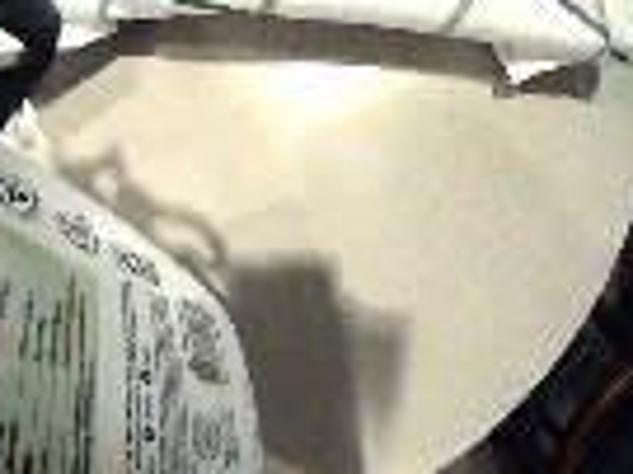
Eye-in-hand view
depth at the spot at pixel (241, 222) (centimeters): 14.2
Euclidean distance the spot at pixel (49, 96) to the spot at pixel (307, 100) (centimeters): 11.7
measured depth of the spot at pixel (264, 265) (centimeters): 14.5
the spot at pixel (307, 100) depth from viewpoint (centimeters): 13.4
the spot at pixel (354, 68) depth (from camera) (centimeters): 13.3
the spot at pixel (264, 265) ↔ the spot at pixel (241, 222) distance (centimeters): 2.0
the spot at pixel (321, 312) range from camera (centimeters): 14.9
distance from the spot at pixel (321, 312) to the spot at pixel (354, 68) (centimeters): 9.9
